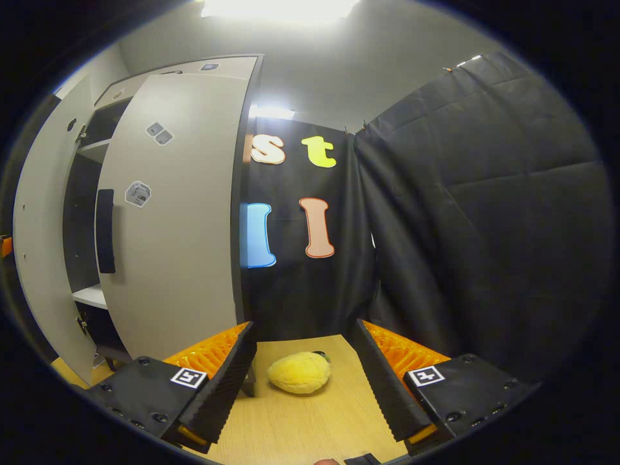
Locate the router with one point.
I don't see a router.
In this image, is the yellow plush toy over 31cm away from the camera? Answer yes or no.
yes
